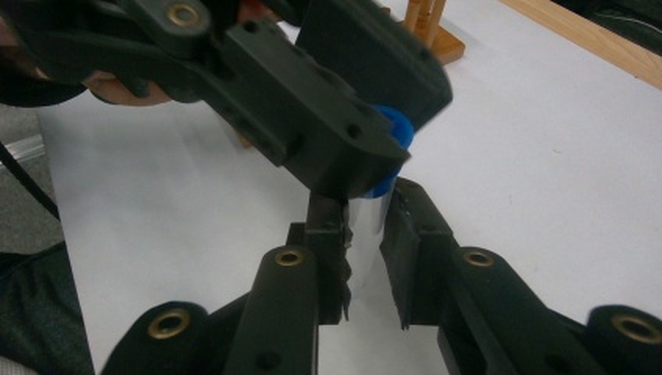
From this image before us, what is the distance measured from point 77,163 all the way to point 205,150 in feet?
0.325

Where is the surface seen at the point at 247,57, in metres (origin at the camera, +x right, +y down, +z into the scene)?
(-0.021, -0.033, 0.086)

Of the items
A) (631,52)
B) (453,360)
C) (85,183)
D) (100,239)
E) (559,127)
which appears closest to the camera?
(453,360)

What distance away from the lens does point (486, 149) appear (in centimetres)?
27.9

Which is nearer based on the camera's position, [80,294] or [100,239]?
[80,294]

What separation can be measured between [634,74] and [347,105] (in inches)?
17.33

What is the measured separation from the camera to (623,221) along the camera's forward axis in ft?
0.795

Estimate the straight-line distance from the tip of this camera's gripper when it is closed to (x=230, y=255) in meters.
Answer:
0.140

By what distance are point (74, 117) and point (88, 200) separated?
0.317ft

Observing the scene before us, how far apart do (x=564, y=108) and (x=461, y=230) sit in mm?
173

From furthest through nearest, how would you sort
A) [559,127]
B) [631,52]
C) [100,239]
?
1. [631,52]
2. [559,127]
3. [100,239]

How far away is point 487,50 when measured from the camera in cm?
35.5

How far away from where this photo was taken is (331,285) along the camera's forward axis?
7.8 cm

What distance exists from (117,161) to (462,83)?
12.27 inches

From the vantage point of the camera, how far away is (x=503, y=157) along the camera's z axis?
0.901ft

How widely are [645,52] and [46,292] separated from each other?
2.179 ft

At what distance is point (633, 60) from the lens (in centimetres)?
38.1

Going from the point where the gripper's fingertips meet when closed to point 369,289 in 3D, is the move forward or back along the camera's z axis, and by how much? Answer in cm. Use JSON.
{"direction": "forward", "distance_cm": 10.1}

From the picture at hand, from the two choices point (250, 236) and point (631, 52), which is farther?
point (631, 52)

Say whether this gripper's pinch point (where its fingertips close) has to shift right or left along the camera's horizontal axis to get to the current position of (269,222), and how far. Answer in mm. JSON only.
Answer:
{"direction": "left", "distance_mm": 52}

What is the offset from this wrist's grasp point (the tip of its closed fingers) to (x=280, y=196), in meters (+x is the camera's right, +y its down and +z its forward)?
(-0.046, 0.000, 0.139)

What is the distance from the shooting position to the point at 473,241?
0.233 metres

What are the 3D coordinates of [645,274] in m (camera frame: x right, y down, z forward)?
(0.206, 0.057, 0.220)

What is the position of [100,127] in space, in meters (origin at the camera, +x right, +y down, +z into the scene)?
(-0.196, -0.051, 0.288)

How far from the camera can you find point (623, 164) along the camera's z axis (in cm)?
27.0

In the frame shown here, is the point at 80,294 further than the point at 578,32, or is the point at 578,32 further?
the point at 578,32

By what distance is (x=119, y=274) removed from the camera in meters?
0.215
